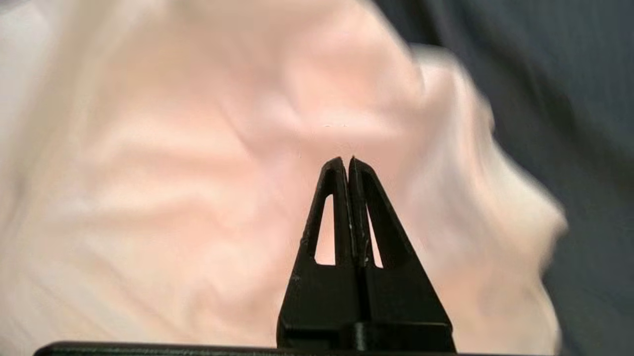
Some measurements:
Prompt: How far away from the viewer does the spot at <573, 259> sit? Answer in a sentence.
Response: From the lens, the spot at <573, 259> is about 18.3 cm away.

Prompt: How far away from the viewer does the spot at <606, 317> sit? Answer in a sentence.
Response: From the lens, the spot at <606, 317> is about 18.7 cm away.

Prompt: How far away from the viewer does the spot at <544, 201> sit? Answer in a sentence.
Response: From the lens, the spot at <544, 201> is about 17.9 cm away.

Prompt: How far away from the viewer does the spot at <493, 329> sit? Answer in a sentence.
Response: From the lens, the spot at <493, 329> is about 19.7 cm away.

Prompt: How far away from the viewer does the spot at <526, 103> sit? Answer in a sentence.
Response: From the lens, the spot at <526, 103> is about 16.6 cm away.

